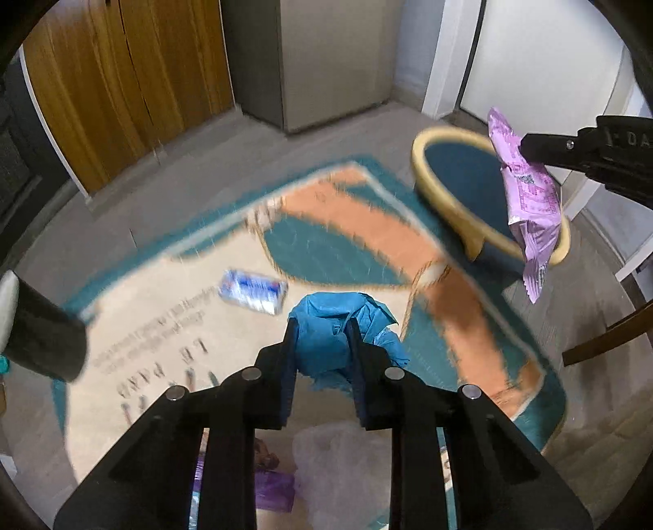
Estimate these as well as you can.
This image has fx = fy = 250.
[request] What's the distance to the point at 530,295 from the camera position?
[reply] 102 mm
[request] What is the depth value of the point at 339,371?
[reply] 117 mm
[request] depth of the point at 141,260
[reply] 220 mm
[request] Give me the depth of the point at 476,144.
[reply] 324 mm
